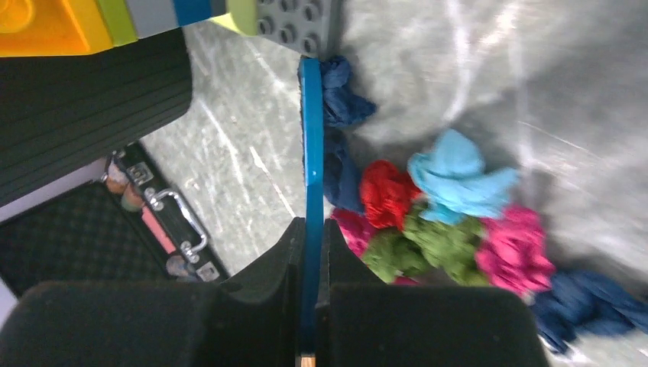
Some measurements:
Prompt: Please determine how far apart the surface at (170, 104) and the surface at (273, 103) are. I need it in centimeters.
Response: 12.4 cm

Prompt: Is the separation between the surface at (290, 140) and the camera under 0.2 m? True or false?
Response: False

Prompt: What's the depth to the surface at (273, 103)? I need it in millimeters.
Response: 241 mm

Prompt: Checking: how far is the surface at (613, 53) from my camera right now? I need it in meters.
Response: 0.108 m

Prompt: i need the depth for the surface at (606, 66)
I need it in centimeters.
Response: 11.1 cm

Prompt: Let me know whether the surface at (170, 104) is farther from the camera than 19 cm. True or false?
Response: True

